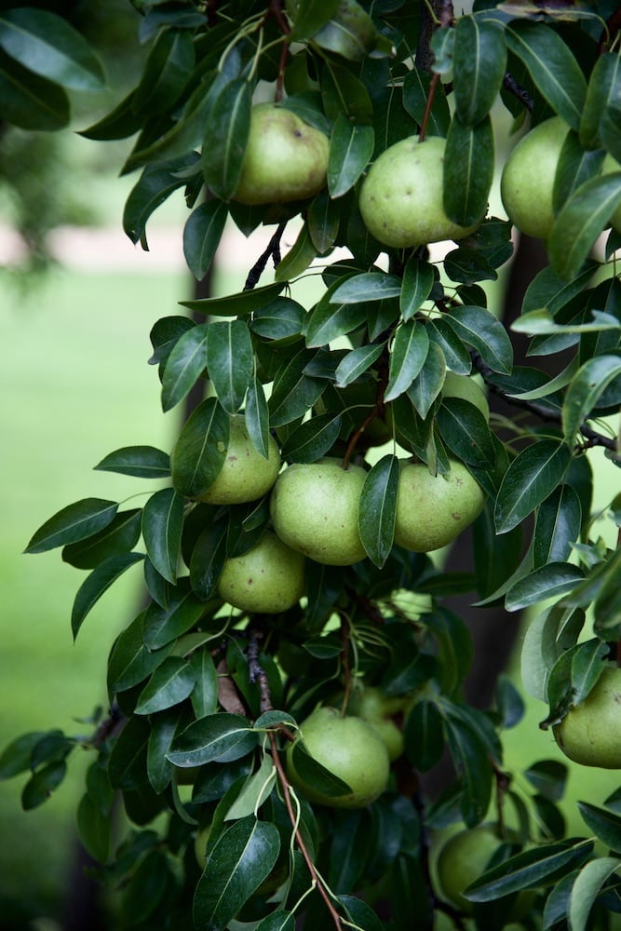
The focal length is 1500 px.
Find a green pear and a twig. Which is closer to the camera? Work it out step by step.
Green pear: at (409, 195), depth ≈ 83.4 cm
Twig: at (264, 257), depth ≈ 95.7 cm
Comparison: 83.4 < 95.7
Answer: green pear
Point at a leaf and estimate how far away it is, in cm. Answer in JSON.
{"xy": [226, 138], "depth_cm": 81.0}
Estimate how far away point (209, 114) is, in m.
0.814
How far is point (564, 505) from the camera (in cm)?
94.3
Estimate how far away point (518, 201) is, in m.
0.842
